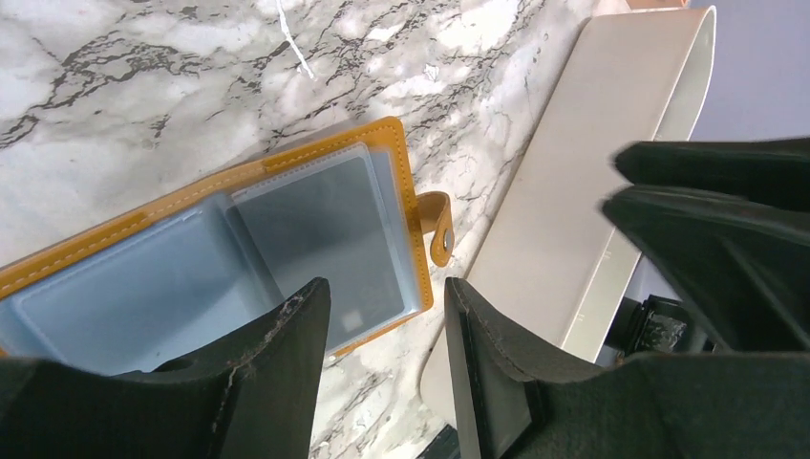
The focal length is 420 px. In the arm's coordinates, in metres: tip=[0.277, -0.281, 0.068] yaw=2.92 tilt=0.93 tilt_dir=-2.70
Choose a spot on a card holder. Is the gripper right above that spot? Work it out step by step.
Card holder: pixel (127, 295)
Going straight down, the gripper lands at: (335, 261)
Gap right in the image ≈ -0.070 m
Gap up in the image ≈ 0.006 m, ignoring height (the point only appears below the landing spot because of the viewpoint)
Image right, in the arm's axes = (cos(yaw), sin(yaw)) = (cos(2.92), sin(2.92)) = (-0.976, 0.220)
Image up, in the arm's axes = (-sin(yaw), cos(yaw)) = (-0.220, -0.976)
Move = gap right × image right + gap up × image up = -0.070 × (-0.976, 0.220) + 0.006 × (-0.220, -0.976) = (0.067, -0.021) m
Target = tip + move = (0.277, -0.281) + (0.067, -0.021) = (0.344, -0.302) m
Distance to move = √(0.067² + (-0.021)²) = 0.070 m
Lined up (within 0.02 m)? 0.070 ≥ 0.02, so no
